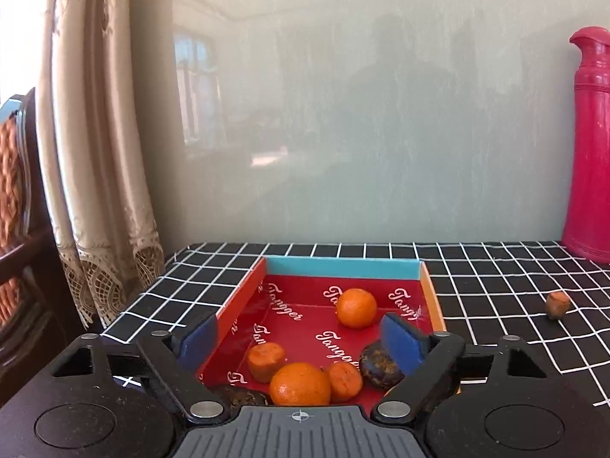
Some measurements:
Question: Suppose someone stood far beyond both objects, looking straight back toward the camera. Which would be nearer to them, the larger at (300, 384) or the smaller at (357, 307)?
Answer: The smaller.

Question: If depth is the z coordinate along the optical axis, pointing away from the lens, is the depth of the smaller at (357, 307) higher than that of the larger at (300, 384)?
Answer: Yes.

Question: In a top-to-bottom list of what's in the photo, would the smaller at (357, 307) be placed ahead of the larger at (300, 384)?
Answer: Yes.

